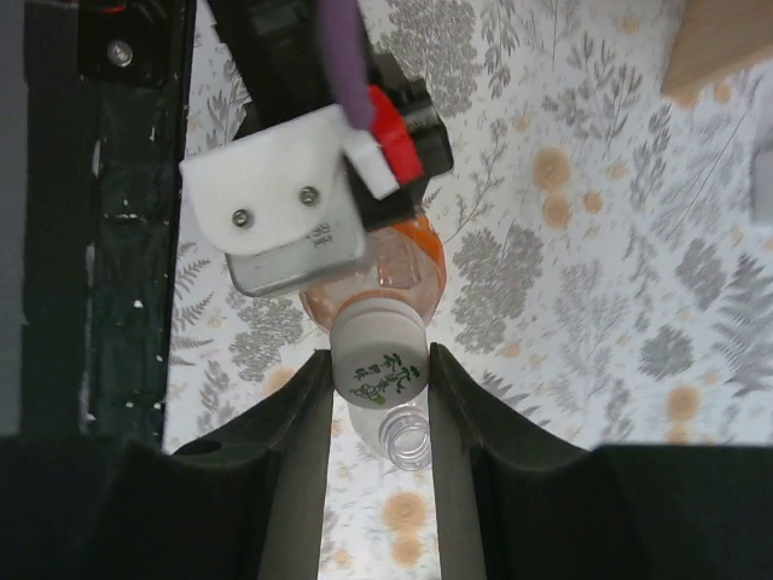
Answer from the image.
The white cap has a width of 28 millimetres.
